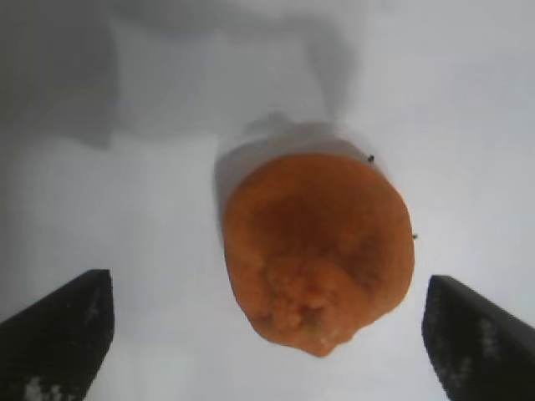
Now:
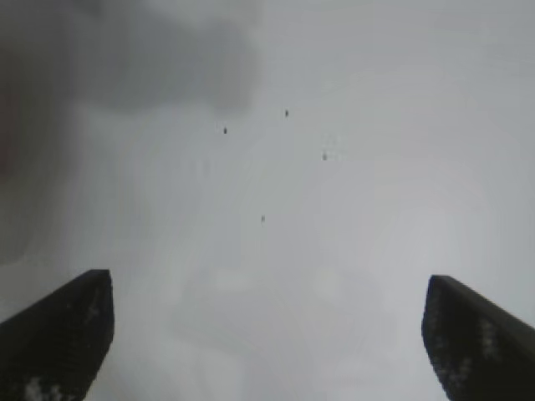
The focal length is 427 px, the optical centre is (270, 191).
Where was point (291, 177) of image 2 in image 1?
out of view
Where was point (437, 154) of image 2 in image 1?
out of view
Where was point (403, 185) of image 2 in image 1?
out of view
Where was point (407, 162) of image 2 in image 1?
out of view
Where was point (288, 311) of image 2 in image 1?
out of view
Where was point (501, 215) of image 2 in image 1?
out of view
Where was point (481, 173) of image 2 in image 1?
out of view
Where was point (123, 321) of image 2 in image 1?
out of view
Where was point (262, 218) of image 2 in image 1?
out of view
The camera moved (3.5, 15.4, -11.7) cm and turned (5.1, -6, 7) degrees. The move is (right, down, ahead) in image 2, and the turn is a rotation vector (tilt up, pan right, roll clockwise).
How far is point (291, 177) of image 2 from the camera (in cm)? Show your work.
Match in image 1: out of view, so can't triangulate
Depth ≈ 33.3 cm
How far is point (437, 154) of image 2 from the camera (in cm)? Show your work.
Match in image 1: out of view, so can't triangulate
Depth ≈ 32.5 cm
